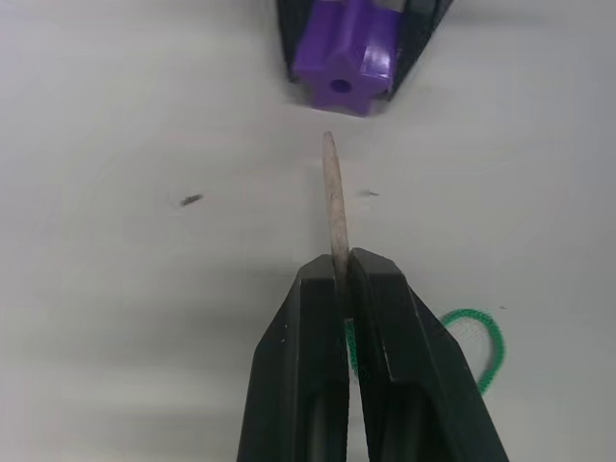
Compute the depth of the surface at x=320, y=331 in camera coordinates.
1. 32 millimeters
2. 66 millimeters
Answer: 2
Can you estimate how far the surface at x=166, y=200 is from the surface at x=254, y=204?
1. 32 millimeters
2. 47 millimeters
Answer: 1
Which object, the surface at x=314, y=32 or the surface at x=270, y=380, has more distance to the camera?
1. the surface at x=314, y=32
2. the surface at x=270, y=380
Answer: 1
